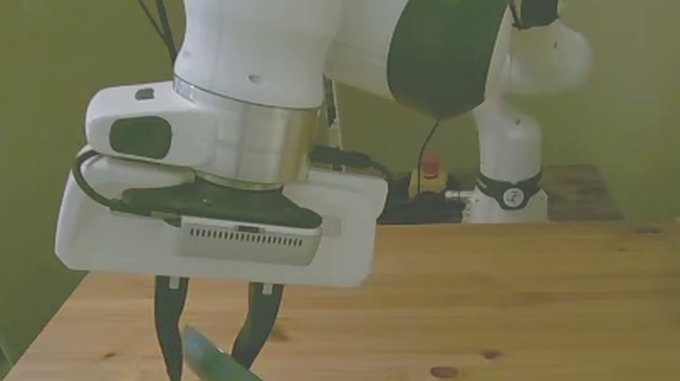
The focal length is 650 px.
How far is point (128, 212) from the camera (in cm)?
38.8
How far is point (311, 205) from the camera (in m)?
0.424
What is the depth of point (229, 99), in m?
0.354
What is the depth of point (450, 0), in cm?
38.3
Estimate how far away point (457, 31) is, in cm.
38.5
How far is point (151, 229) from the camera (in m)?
0.397
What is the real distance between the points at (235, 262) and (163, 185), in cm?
6.8
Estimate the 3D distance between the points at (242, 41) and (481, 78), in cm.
14.6
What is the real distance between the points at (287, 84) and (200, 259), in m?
0.128
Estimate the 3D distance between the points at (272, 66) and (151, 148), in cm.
8.1
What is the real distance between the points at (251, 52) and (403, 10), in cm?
10.0
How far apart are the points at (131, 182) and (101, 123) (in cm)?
4.2
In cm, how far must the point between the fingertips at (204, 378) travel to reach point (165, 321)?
6.4
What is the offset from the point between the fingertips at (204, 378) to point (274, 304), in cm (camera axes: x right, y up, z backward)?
5.7, 5.5, 2.3
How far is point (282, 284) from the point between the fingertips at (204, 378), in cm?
9.9
